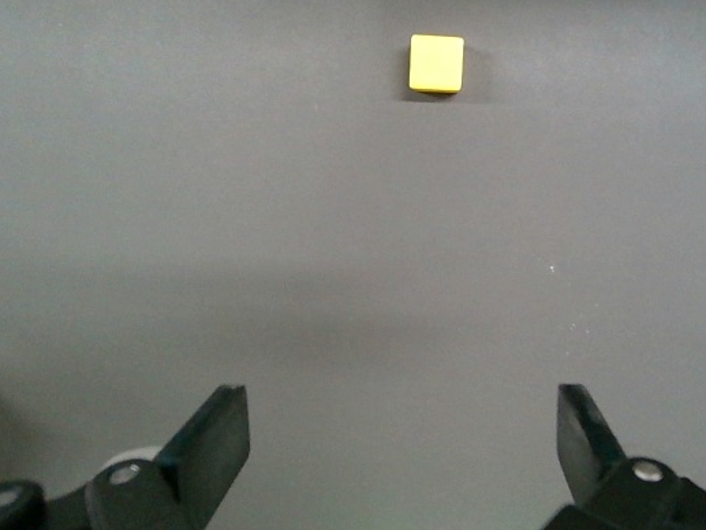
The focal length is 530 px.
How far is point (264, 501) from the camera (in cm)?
64.6
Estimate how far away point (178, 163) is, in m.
0.580
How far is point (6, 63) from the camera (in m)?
0.568
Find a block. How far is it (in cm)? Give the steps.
Pixel: (439, 63)
Edge pixels: (436, 34), (436, 94)
Size in the image = 94 - 34 = 60 px
Physical size ≈ 5.6 cm
Depth = focal length · physical size / size in the image = 530 · 5.6 / 60 = 49.5 cm
